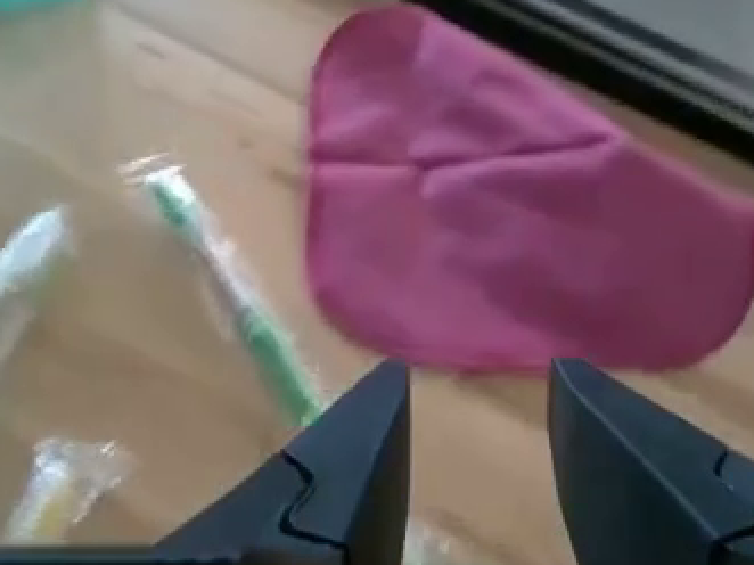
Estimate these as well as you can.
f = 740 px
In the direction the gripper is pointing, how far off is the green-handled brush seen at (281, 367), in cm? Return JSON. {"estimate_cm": 13.6}
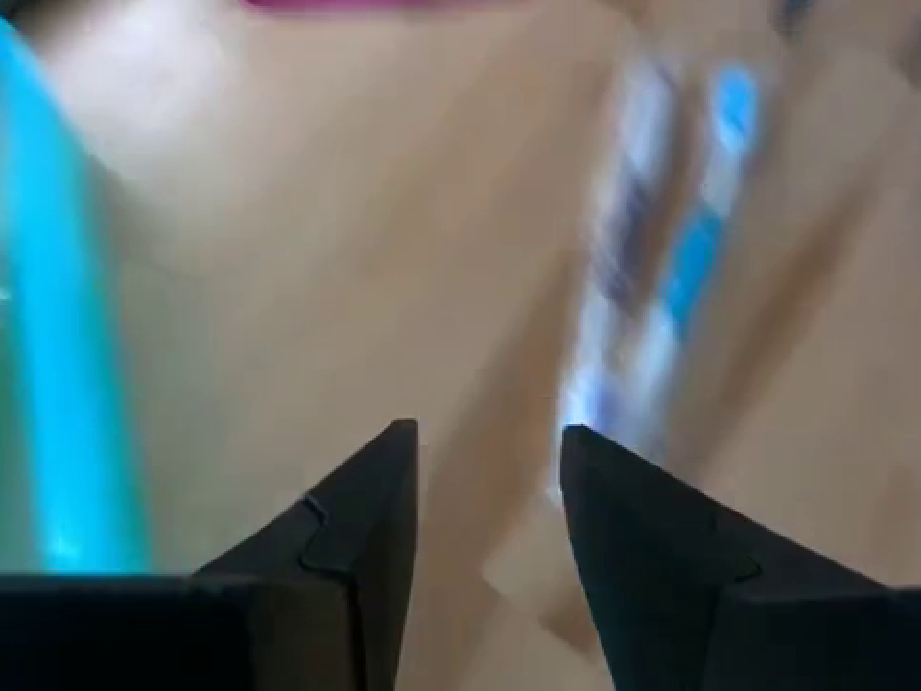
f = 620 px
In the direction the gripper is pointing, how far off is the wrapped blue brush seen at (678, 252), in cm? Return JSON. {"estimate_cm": 14.8}
